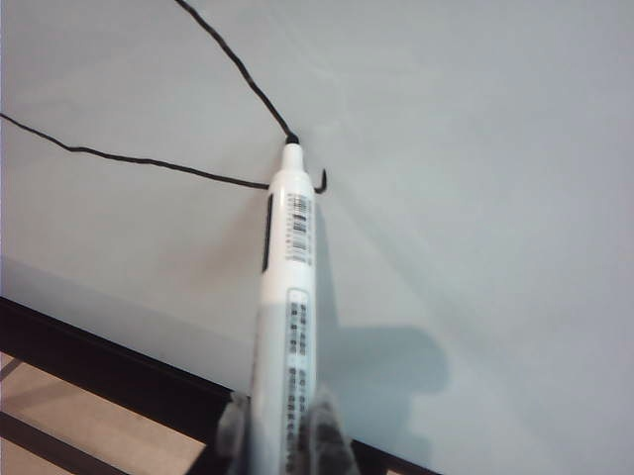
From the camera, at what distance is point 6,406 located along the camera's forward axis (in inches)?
13.09

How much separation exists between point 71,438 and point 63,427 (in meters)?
0.010

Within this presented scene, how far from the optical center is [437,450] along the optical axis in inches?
9.65

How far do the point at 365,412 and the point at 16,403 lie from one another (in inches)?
10.44

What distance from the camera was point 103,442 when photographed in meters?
0.324

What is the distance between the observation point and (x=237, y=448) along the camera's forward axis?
82 mm

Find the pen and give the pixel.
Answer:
[286,318]

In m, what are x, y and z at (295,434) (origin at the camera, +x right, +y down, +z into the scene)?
(-0.006, 0.043, 0.097)

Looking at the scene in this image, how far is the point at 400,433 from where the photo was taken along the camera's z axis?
0.251 meters

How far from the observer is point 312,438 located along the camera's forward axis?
8.5 centimetres

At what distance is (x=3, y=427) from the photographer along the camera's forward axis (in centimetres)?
32.1

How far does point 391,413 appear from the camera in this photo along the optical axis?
248 millimetres

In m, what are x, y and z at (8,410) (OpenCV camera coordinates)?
(-0.231, 0.128, 0.330)

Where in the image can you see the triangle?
(140,159)

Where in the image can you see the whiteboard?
[475, 149]
